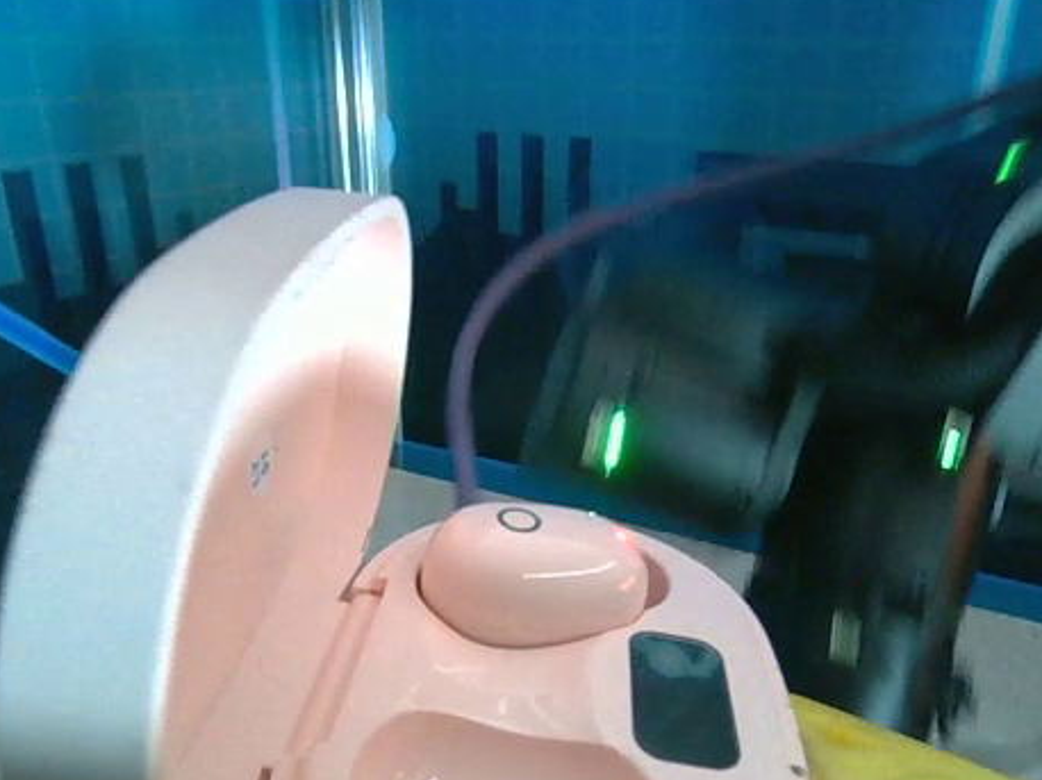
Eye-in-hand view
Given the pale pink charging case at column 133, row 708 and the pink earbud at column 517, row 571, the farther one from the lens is the pink earbud.
